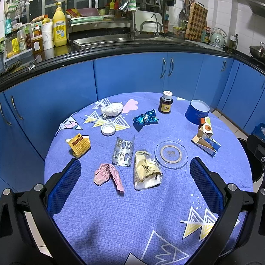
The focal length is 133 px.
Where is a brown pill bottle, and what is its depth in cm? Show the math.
Location: (166, 105)
Edge pixels: (165, 113), (167, 90)
Size in pixels = √((167 - 165)² + (113 - 90)²) = 23 px
Real size ≈ 7.4 cm
Depth = focal length · real size / size in pixels = 133 · 7.4 / 23 = 42.8 cm
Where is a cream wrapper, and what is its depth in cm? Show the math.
Location: (145, 170)
Edge pixels: (133, 170), (161, 170)
Size in pixels = 161 - 133 = 28 px
Real size ≈ 5.6 cm
Depth = focal length · real size / size in pixels = 133 · 5.6 / 28 = 26.6 cm
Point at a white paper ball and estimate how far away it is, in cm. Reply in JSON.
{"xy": [112, 110], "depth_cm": 39.2}
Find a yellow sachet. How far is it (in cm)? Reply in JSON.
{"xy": [79, 146], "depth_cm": 28.4}
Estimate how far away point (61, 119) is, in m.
0.500
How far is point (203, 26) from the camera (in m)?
1.024
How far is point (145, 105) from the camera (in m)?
0.463
